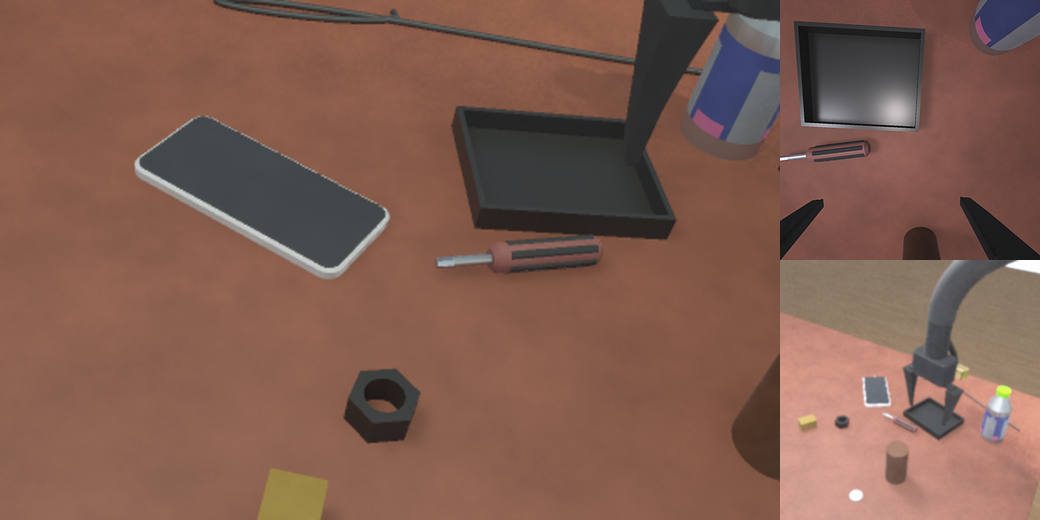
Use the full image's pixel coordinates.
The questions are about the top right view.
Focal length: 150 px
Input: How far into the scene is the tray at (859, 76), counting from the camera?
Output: About 16.3cm from the camera.
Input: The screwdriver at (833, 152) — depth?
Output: Around 16.1cm.
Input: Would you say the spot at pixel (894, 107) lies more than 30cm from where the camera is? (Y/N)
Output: N
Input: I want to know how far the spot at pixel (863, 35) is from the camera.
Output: Estimated at 15.6cm.
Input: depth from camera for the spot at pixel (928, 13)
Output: It's about 15.6cm away.
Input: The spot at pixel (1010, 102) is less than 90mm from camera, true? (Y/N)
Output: N
